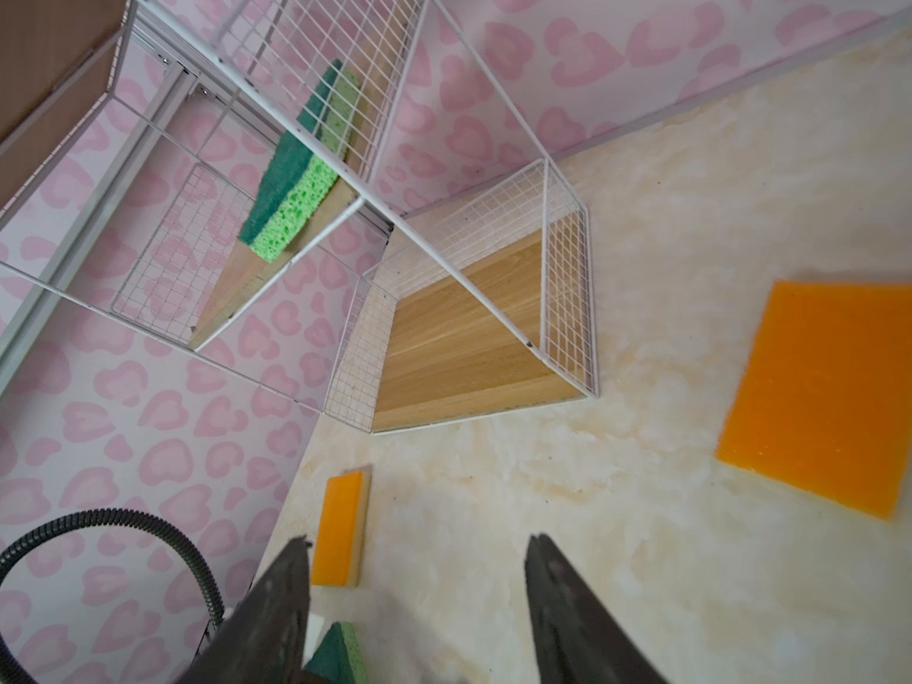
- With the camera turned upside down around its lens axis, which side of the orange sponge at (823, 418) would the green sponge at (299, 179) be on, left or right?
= right
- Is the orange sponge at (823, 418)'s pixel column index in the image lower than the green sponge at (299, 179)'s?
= no
